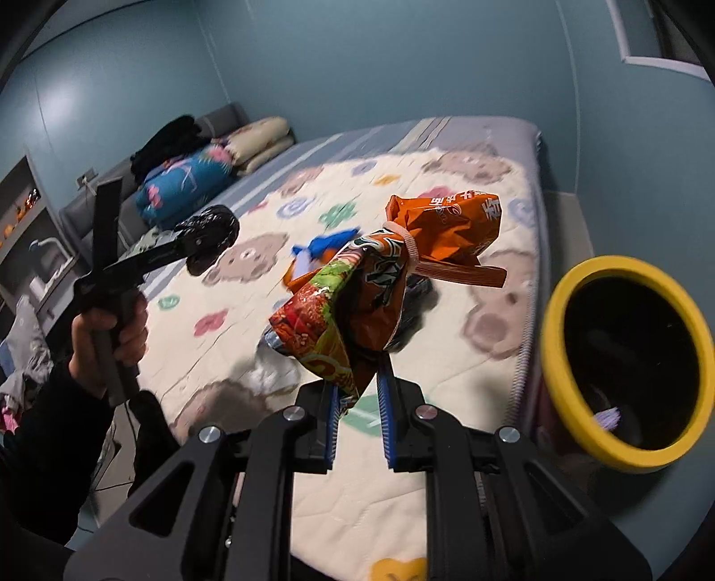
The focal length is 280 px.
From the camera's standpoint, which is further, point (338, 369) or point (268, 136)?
point (268, 136)

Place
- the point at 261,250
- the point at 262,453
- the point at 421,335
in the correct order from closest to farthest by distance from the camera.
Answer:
the point at 262,453, the point at 421,335, the point at 261,250

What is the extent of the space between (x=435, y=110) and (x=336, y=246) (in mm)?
1449

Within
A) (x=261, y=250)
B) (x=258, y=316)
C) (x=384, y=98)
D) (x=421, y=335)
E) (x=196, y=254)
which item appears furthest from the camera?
(x=384, y=98)

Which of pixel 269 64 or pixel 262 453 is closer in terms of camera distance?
pixel 262 453

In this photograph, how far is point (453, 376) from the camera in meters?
0.260

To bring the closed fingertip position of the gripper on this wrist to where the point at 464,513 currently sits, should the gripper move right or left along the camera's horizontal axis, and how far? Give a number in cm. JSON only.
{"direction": "right", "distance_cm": 2.2}

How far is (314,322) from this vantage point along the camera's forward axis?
0.283 feet

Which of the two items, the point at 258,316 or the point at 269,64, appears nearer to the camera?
the point at 258,316

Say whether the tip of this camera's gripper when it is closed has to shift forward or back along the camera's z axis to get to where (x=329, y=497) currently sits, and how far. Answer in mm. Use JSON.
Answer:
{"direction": "forward", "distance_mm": 66}

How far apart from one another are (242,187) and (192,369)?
51.87 inches

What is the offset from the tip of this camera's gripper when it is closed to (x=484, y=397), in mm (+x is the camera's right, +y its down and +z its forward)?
(119, 67, 103)

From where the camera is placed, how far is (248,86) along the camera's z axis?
178.0cm

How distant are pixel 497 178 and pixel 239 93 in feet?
8.160

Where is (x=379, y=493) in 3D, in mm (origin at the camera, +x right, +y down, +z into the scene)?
(17, 175, 190)

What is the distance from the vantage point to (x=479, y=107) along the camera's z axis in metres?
1.234

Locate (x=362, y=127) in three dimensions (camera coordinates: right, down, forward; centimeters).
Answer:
(1.8, -115.2, 170.7)

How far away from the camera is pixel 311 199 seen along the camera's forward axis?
74.1 centimetres

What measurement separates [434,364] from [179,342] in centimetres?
46.2

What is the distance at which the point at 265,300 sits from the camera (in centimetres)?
47.6

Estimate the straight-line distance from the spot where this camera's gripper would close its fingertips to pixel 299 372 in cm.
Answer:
21.3

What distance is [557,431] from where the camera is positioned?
19.4 cm

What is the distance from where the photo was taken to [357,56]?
1.295 metres

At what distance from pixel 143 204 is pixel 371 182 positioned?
5.331ft

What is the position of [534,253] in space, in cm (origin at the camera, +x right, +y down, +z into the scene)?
(27.1, -5.8, 36.3)

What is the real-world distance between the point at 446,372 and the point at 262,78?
2.483 meters

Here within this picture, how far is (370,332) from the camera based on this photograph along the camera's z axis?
10.9 centimetres
